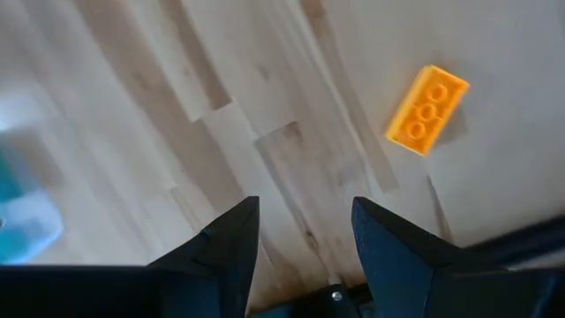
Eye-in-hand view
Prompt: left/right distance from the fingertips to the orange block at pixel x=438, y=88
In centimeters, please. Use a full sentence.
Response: Measured left/right from the fingertips, the orange block at pixel x=438, y=88 sits 11.0 centimeters right.

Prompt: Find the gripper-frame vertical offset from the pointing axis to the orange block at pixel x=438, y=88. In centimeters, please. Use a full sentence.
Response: The TCP, moving up or down in the gripper's frame to center on the orange block at pixel x=438, y=88, needs to go 3.3 centimeters up.

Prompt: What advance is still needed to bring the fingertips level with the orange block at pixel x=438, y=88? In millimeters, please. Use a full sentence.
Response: Along the gripper's pointing direction, the orange block at pixel x=438, y=88 lies ahead of the fingertips by 132 millimeters.

